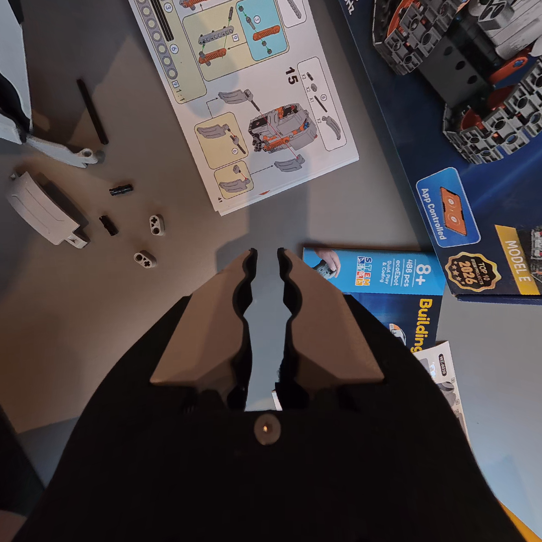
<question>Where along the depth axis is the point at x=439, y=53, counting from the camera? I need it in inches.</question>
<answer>4.9</answer>
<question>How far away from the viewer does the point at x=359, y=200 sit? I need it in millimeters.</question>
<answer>192</answer>
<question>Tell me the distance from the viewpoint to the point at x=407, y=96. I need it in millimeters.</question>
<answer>147</answer>
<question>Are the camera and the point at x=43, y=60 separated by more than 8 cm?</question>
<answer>Yes.</answer>
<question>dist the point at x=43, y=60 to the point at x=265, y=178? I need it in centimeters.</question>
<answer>18.6</answer>
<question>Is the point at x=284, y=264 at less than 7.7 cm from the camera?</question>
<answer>No.</answer>
